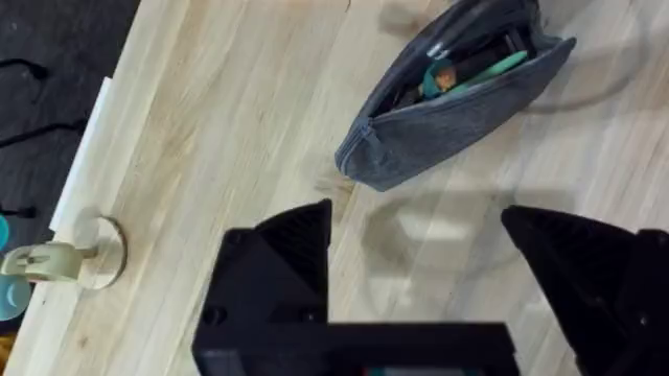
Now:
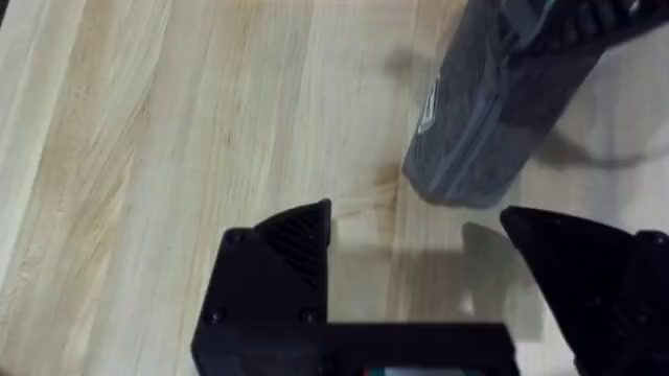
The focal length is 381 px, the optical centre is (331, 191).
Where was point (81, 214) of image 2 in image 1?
[169, 145]
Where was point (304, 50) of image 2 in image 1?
[323, 64]
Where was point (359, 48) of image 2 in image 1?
[360, 71]
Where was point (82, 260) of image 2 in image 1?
[166, 173]
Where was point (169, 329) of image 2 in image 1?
[205, 227]
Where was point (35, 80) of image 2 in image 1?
[155, 47]
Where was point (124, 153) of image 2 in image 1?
[199, 111]
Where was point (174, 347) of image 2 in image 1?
[205, 238]
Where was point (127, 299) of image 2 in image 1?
[186, 203]
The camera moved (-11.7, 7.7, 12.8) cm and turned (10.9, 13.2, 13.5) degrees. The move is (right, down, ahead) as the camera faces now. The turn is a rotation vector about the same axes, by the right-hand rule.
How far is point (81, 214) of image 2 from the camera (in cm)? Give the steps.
Same point in image 1: (169, 145)
Lens distortion: small
Without the rotation = (169, 145) rotated by (-10.9, -13.2, -13.5) degrees = (53, 272)
Shift in y = 272 - 214 = 58 px
Pixels from centre = 272 - 191 = 81 px
Depth = (focal length * move down - pixels from centre * move ahead) / shift = (381 * 7.7 - 81 * 12.8) / 58 = (2933.7 - 1036.8) / 58 = 1896.9 / 58 = 32.7 cm
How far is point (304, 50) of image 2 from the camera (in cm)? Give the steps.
Same point in image 1: (323, 64)
Lens distortion: small
Without the rotation = (323, 64) rotated by (-10.9, -13.2, -13.5) degrees = (215, 153)
Shift in y = 153 - 50 = 103 px
Pixels from centre = 153 - 191 = -38 px
Depth = (focal length * move down - pixels from centre * move ahead) / shift = (381 * 7.7 - (-38) * 12.8) / 103 = (2933.7 - (-486.4)) / 103 = 3420.1 / 103 = 33.2 cm
